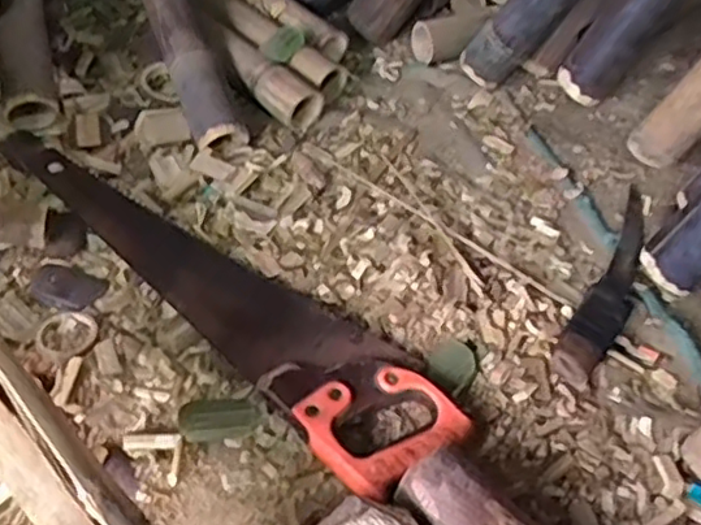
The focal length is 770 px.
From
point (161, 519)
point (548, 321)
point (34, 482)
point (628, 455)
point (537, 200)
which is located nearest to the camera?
point (34, 482)

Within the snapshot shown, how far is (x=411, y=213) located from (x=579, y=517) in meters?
0.330

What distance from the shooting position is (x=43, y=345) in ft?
2.146

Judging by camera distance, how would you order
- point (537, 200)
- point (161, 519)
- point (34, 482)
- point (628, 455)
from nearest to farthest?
point (34, 482) → point (161, 519) → point (628, 455) → point (537, 200)

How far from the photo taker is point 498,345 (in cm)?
71.1

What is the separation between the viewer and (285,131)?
862 millimetres

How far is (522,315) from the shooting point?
73.1cm

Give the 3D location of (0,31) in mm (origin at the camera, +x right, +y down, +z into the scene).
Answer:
(-387, -255, 827)

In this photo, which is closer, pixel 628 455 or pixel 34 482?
pixel 34 482

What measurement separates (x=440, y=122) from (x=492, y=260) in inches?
8.92

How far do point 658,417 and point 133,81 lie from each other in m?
0.678

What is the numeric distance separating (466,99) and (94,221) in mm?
473

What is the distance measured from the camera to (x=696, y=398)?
2.286 feet

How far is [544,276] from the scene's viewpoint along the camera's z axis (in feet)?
2.514

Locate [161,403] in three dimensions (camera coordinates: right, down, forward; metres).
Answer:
(-0.160, 0.119, 0.648)

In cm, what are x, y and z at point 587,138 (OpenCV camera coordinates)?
(28.3, -14.9, 92.1)

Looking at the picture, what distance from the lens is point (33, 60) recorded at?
0.826 meters

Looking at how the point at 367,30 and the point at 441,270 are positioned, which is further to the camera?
the point at 367,30

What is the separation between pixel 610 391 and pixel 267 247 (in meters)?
0.345

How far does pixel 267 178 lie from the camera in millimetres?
826

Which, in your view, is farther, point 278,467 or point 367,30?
point 367,30

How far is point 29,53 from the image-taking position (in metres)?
0.827

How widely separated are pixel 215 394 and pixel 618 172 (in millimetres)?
528
